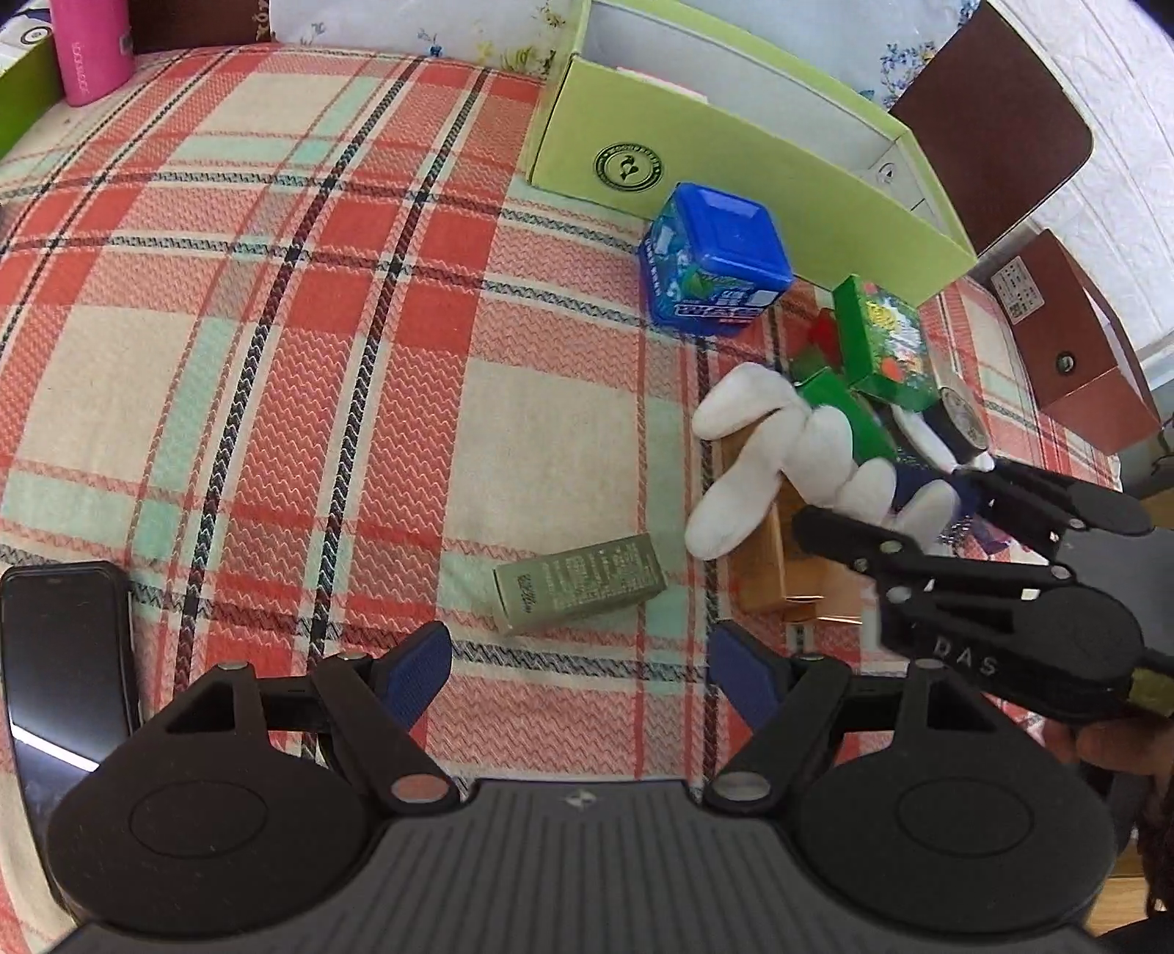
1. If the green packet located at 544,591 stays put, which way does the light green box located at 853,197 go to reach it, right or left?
left
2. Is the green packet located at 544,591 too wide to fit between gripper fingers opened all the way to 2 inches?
No.
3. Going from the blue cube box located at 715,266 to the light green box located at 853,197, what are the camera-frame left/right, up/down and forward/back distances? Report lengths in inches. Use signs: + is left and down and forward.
-3.6, -2.5, 0.9
